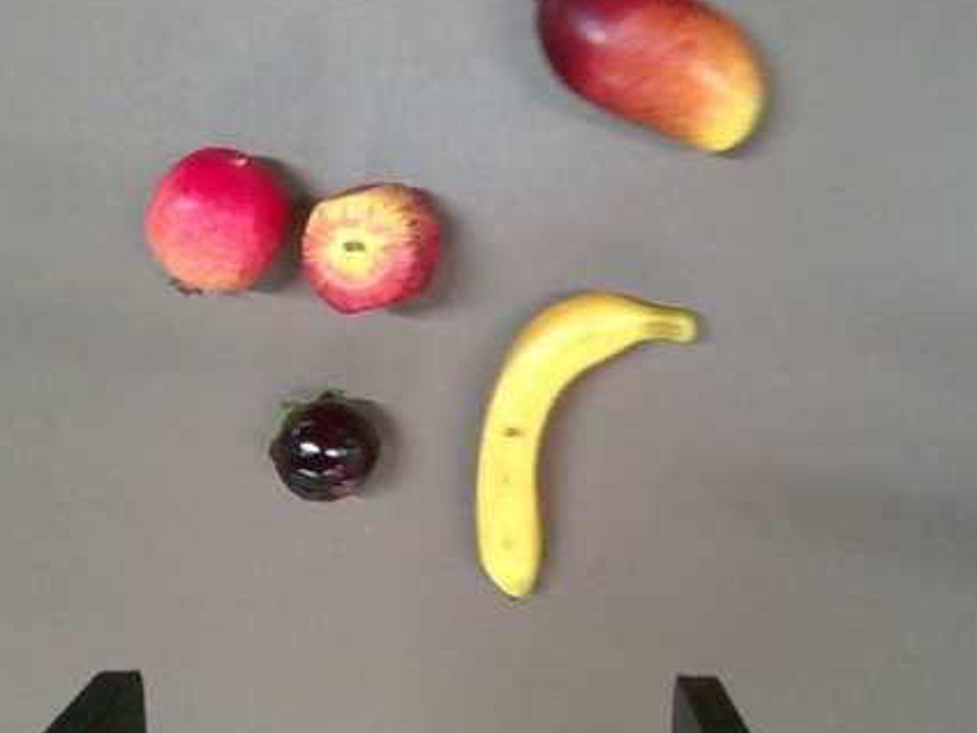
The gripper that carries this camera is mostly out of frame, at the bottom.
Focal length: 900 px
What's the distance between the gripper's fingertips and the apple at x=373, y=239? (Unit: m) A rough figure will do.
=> Around 0.33 meters to the apple at x=373, y=239.
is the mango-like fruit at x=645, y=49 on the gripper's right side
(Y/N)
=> Y
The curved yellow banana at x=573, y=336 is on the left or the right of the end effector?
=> From what I can see, right.
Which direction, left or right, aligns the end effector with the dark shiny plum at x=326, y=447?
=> That's left.
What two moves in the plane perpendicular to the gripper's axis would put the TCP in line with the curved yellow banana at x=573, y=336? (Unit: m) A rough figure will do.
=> Move the gripper 0.07 meters right and 0.06 meters up.
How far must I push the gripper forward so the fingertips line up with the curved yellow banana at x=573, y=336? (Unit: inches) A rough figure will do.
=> Around 12 inches to go.
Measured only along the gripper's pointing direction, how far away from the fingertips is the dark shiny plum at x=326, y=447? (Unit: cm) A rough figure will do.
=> About 34 centimeters, forward only.
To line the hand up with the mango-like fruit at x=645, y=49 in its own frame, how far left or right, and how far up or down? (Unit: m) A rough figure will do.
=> In the end effector's frame, pointing the fingers straight at the mango-like fruit at x=645, y=49 calls for a shift of 0.09 meters right and 0.19 meters up.
